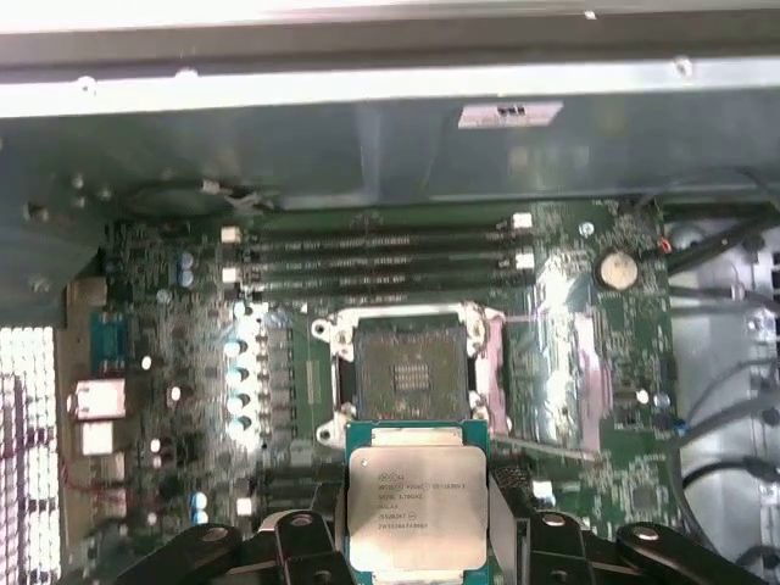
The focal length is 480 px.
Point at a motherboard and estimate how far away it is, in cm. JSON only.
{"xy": [256, 334], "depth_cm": 25.7}
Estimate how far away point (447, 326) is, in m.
0.258
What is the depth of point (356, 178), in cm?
21.0
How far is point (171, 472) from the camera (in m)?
0.252
